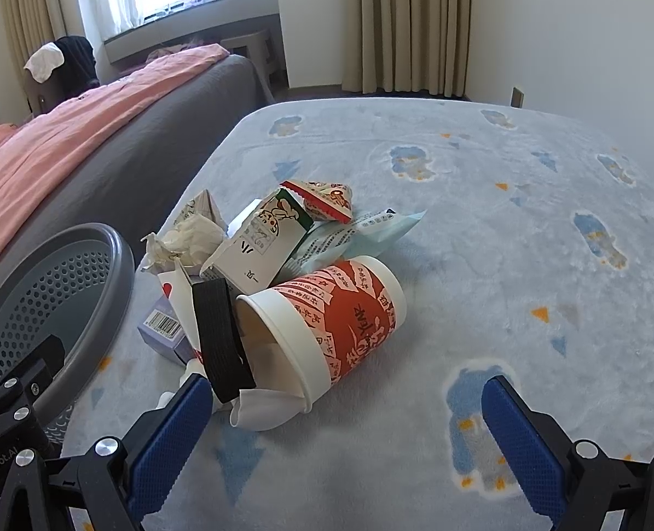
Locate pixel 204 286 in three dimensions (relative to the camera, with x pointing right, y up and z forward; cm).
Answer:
(-6.6, -1.1, 17.3)

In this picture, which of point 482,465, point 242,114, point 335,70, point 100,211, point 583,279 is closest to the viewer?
point 482,465

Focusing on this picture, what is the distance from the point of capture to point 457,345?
0.673 feet

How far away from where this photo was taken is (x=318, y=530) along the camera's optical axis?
0.135 meters

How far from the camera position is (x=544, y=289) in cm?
22.7

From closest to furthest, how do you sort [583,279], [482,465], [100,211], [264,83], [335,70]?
[482,465] < [583,279] < [100,211] < [264,83] < [335,70]

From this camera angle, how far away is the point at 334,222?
0.231 metres

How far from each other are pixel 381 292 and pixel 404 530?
0.132m

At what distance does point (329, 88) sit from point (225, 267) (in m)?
2.004

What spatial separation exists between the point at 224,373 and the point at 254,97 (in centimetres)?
113.0

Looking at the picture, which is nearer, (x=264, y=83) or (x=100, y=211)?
(x=100, y=211)

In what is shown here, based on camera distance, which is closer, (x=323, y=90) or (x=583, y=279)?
(x=583, y=279)

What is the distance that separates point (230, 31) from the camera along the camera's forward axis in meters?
1.790

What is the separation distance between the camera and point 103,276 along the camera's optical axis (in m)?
0.377

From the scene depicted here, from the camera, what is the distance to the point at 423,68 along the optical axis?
1617mm

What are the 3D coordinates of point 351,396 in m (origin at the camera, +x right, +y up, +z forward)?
(0.014, -0.078, 0.190)

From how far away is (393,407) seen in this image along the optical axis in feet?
0.596

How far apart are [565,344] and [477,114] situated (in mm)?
427

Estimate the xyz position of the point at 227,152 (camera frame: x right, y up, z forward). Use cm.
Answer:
(-13.9, 15.8, 43.6)

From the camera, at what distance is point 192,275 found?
0.224 m

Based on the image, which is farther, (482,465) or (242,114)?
(242,114)

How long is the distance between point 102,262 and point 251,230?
28.1 centimetres

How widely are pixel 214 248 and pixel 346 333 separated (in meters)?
0.114
